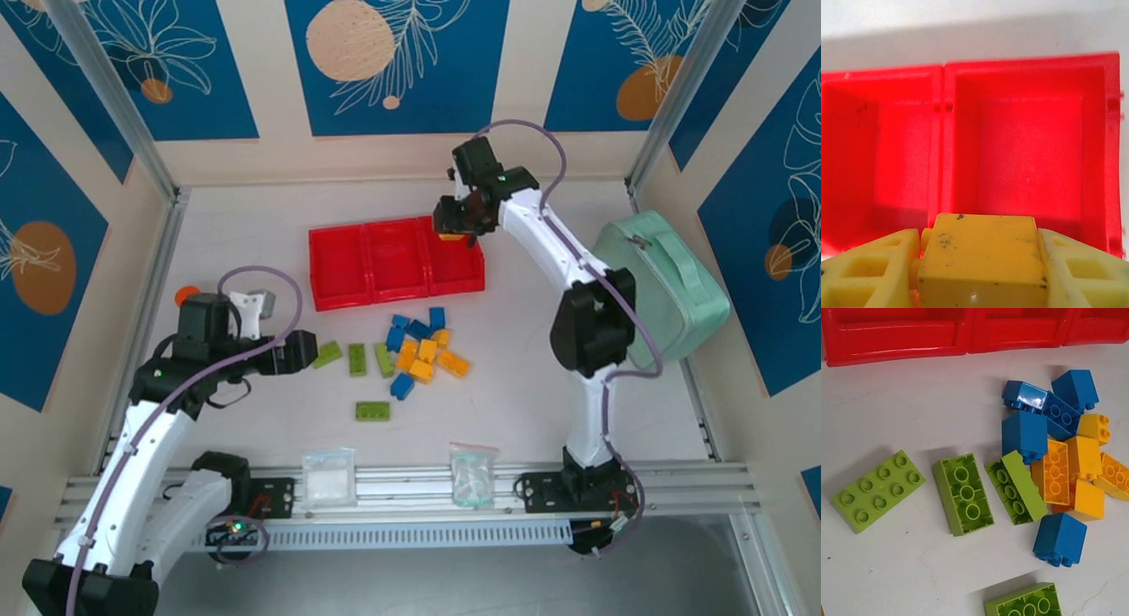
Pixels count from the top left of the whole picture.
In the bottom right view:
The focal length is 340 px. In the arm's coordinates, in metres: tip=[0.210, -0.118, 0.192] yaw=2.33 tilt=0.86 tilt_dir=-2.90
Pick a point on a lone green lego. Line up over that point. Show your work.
Lone green lego: pixel (1023, 612)
Spot straight below the gripper: (868, 588)
Offset right in the image ~ 0.122 m
Offset up in the image ~ -0.022 m
Image right, in the arm's axes = (cos(yaw), sin(yaw)) = (cos(2.33), sin(2.33)) = (-0.688, 0.725)
Image up, in the arm's axes = (-sin(yaw), cos(yaw)) = (-0.725, -0.688)
Move = offset right * image right + offset up * image up = 0.122 * (-0.688, 0.725) + (-0.022) * (-0.725, -0.688) = (-0.068, 0.104) m
Target = tip + move = (0.210, -0.118) + (-0.068, 0.104) = (0.142, -0.014) m
Length of the move = sqrt((-0.068)**2 + 0.104**2) = 0.124 m
Lined up to begin with (within 0.02 m)? 0.124 >= 0.02, so no
